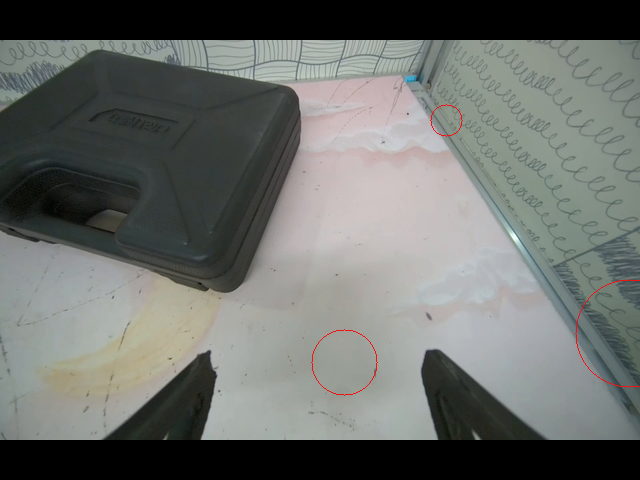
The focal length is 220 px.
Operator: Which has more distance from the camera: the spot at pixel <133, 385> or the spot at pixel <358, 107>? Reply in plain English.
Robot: In terms of distance to the camera, between the spot at pixel <358, 107> and the spot at pixel <133, 385> the larger belongs to the spot at pixel <358, 107>.
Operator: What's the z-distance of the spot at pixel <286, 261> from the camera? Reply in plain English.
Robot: The spot at pixel <286, 261> is at a depth of 20.1 cm.
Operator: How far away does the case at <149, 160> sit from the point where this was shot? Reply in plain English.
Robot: Measured from the camera, the case at <149, 160> is 16.4 cm away.
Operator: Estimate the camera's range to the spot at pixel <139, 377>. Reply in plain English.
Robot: The distance between the lens and the spot at pixel <139, 377> is 15.6 cm.
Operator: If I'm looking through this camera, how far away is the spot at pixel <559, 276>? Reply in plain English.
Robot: The distance between the lens and the spot at pixel <559, 276> is 23.2 cm.
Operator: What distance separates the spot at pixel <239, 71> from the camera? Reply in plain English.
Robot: The estimated depth of the spot at pixel <239, 71> from the camera is 34.5 cm.
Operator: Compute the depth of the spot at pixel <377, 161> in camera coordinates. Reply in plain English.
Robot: The spot at pixel <377, 161> appears at a camera distance of 26.5 cm.
